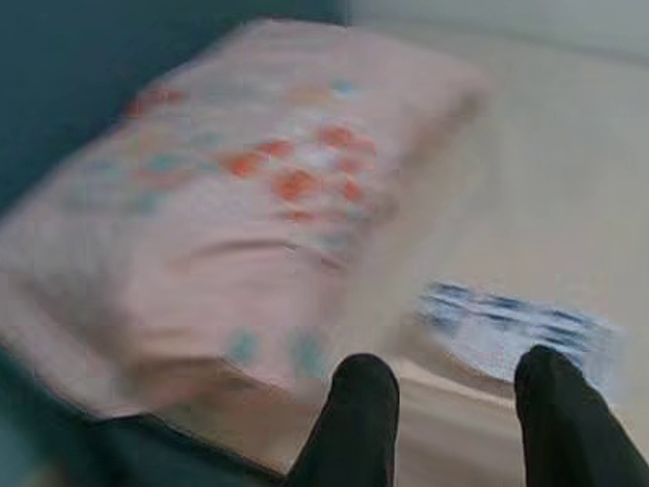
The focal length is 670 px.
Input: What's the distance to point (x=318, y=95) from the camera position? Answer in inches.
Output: Looks like 31.1 in.
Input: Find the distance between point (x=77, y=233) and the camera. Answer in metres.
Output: Somewhere near 0.650 m.
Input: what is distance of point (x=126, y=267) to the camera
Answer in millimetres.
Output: 596 mm or so.
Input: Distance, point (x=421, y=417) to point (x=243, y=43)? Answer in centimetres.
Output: I'd say 61.0 cm.
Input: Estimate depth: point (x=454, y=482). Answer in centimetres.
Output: Roughly 56.7 cm.
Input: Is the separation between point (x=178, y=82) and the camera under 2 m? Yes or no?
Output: Yes
